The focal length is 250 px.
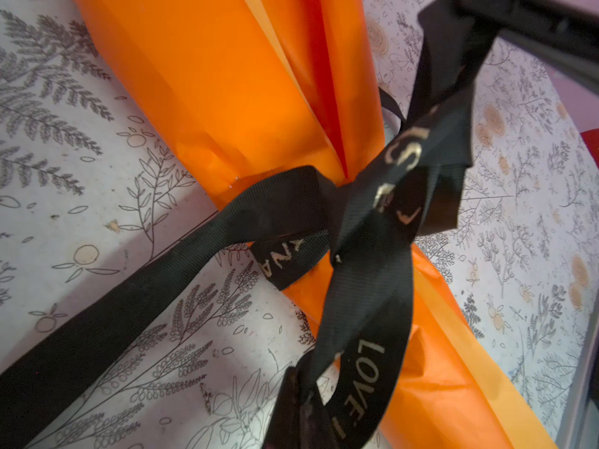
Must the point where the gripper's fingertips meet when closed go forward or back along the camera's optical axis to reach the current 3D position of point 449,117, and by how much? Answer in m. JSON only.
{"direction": "back", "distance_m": 0.023}

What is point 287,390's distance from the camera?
0.253 feet

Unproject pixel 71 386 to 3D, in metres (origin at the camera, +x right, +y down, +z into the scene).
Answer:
(-0.086, 0.057, 0.093)

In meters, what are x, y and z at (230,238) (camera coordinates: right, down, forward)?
(-0.031, 0.006, 0.114)

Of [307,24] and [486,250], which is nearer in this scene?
[307,24]

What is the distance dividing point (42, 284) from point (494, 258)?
1.037 ft

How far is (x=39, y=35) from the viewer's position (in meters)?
0.122

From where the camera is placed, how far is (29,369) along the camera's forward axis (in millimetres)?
88

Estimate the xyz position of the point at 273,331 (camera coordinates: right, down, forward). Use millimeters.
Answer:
(-14, 54, 133)

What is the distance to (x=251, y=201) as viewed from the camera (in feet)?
0.354

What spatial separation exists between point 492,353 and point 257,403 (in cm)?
19.8

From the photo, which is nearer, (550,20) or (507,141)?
(550,20)

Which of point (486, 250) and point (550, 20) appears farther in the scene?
point (486, 250)

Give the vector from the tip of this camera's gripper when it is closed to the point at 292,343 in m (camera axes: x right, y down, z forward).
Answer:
(-0.004, 0.006, 0.043)

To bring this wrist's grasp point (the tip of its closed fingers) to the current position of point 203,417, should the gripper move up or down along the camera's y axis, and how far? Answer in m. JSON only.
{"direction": "down", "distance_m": 0.026}

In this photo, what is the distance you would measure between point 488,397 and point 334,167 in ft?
0.387

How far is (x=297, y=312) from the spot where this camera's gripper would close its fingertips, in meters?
0.049

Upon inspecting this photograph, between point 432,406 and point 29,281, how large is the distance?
0.556 feet

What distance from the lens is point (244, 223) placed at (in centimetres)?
11.1

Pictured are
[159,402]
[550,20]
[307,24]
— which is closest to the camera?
[550,20]

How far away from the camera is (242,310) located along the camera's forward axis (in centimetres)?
12.8

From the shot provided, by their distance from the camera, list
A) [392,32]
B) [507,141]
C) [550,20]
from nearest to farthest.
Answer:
[550,20], [392,32], [507,141]

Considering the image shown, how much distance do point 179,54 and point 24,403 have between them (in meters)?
0.130

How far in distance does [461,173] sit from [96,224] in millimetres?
144

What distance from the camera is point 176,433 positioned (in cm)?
10.5

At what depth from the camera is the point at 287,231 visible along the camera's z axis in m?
0.107

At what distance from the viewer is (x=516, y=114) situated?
0.329 m
